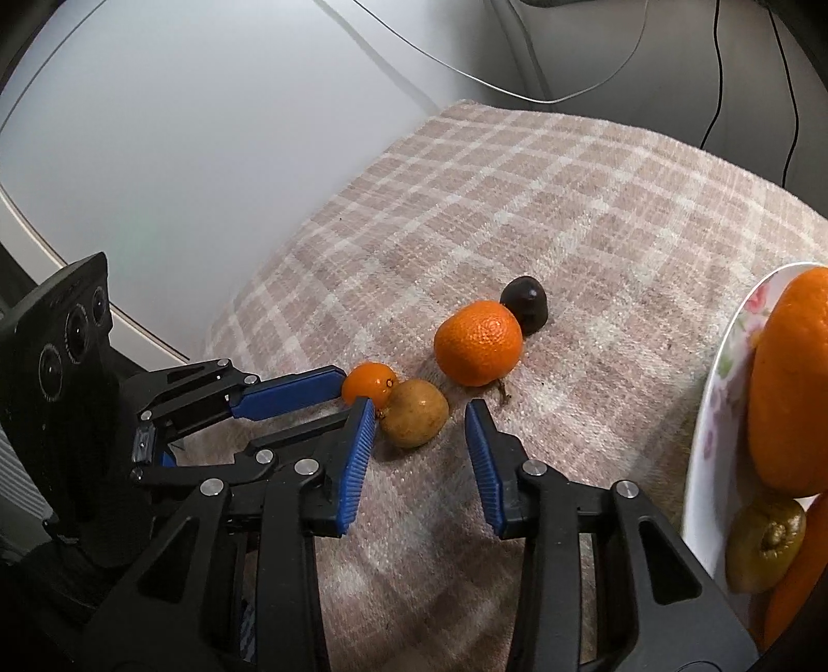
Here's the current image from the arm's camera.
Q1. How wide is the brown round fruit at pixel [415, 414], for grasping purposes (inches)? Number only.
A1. 0.9

